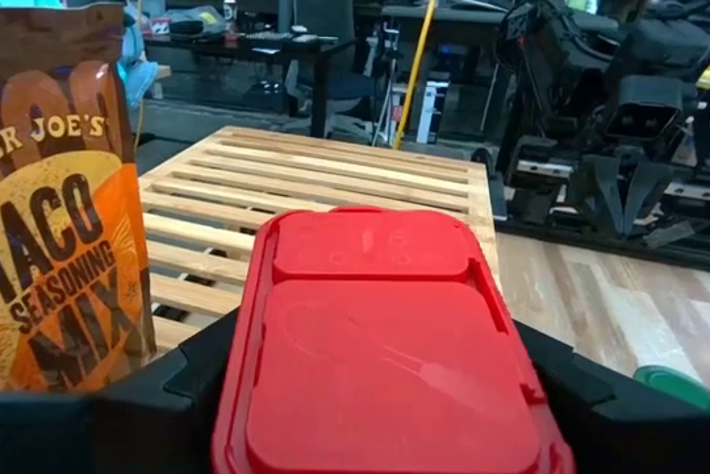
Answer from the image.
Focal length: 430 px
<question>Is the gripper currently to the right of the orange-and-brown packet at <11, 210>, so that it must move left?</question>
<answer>yes</answer>
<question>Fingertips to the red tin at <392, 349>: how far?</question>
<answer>1.8in</answer>
